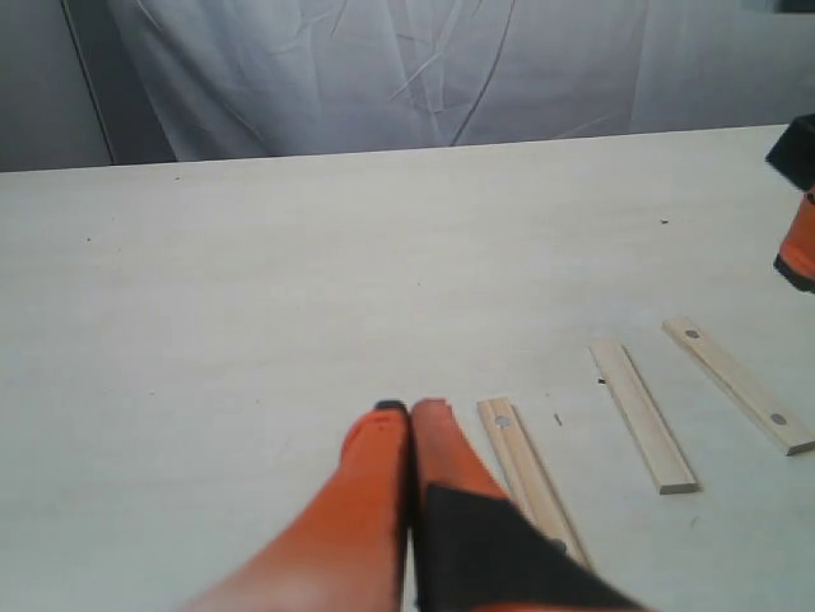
How far are the pincers' tips from the holed stick at pixel x=529, y=477? Answer in cm. A rough figure will do.
roughly 22 centimeters

